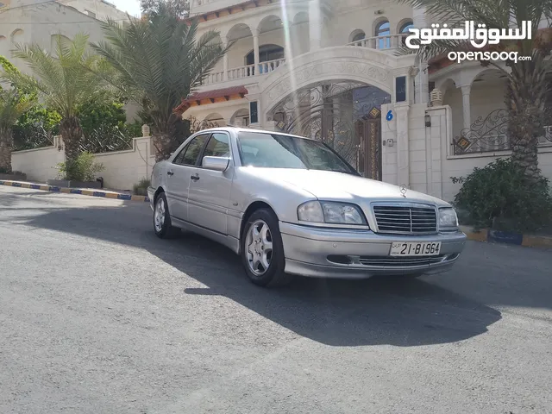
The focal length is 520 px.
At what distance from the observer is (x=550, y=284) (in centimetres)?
567

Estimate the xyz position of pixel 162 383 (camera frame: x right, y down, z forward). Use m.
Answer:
(-0.62, 0.97, 2.84)

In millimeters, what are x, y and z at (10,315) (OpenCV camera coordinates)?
(-1929, 787, 3748)

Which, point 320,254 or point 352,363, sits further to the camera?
point 320,254

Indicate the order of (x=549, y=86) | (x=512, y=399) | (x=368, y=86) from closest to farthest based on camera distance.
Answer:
(x=512, y=399), (x=368, y=86), (x=549, y=86)

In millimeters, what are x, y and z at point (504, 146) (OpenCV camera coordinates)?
(4822, -1280, 10852)

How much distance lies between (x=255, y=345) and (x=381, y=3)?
20.9m

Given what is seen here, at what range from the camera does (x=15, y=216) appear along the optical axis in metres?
8.91

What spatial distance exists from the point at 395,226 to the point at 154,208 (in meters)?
3.94

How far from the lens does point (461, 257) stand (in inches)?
280

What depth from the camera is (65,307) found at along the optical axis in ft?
13.0

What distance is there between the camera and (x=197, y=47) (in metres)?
15.5

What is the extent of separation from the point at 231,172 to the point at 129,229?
307 cm

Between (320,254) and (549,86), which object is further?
(549,86)

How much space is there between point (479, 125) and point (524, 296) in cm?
704

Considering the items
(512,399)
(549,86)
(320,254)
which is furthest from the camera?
(549,86)

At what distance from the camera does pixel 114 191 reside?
1702 centimetres

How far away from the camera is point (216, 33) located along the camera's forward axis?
15.8 meters

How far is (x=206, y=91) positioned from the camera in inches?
927

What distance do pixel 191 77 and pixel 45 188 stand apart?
283 inches

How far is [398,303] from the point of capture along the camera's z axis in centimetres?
457

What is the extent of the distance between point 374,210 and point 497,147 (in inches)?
303
